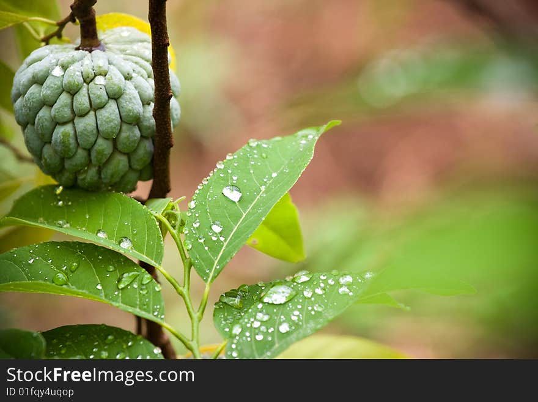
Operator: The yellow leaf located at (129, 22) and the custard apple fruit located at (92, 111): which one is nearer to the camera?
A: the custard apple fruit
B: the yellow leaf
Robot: A
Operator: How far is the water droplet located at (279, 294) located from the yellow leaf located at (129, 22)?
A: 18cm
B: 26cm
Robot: A
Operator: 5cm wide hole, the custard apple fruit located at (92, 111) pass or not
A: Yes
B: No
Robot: B
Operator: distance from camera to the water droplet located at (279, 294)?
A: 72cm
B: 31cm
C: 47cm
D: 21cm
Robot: B
